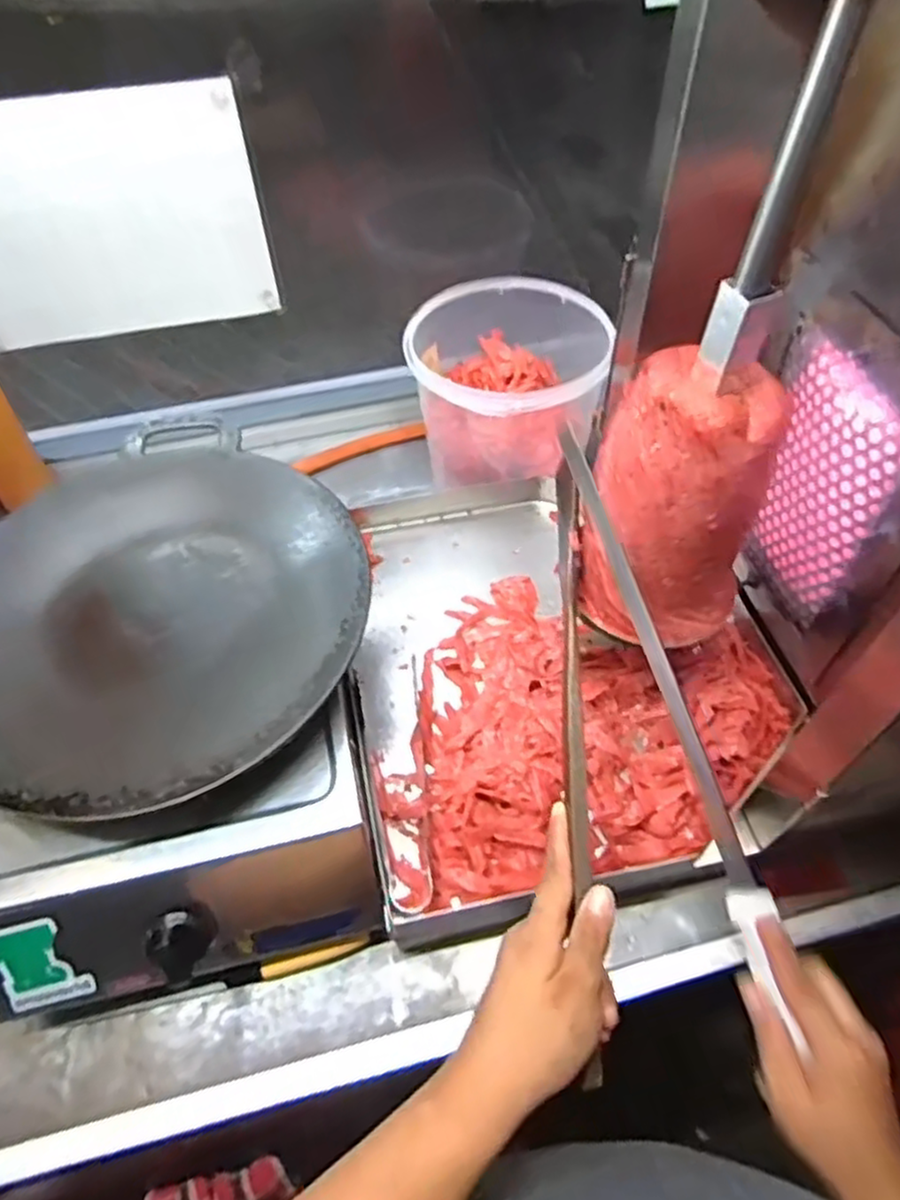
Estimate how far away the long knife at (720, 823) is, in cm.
49.0
